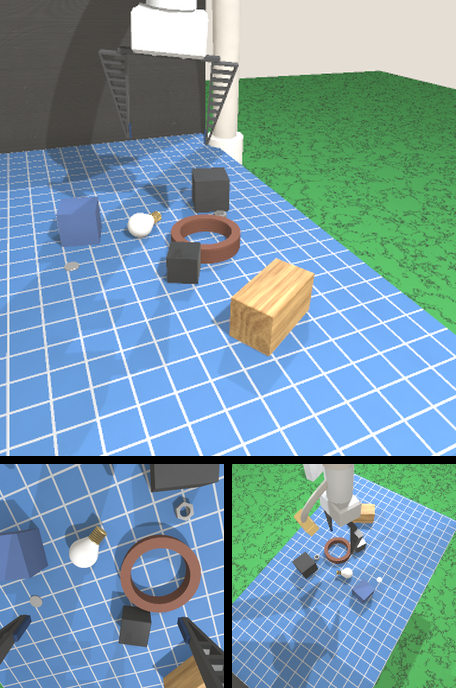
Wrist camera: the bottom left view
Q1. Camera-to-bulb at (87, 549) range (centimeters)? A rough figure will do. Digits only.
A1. 24

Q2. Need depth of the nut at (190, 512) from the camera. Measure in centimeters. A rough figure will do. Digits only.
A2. 24

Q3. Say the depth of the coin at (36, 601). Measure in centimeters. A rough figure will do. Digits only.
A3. 31

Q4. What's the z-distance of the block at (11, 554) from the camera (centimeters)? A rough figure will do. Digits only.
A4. 23

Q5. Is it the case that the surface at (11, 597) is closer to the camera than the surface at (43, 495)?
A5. no

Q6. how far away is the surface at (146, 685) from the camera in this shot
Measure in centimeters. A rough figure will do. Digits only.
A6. 35

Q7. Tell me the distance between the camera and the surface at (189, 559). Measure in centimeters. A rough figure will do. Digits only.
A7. 24

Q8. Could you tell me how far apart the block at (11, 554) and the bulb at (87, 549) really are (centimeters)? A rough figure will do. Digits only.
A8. 9

